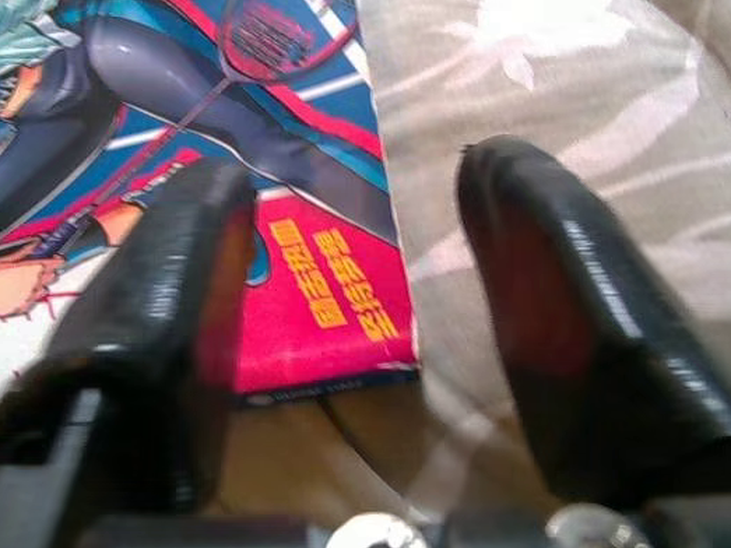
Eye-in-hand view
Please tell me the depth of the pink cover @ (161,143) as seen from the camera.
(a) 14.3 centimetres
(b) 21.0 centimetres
(a) 14.3 centimetres
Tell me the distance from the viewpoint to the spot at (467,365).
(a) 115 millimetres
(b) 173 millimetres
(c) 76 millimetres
(a) 115 millimetres
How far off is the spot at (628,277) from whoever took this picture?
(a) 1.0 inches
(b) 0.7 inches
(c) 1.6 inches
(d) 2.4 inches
(d) 2.4 inches
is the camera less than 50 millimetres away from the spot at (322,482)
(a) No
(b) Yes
(a) No
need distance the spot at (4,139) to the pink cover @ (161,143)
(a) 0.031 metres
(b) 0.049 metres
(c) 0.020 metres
(b) 0.049 metres
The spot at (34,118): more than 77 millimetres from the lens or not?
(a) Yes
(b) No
(a) Yes
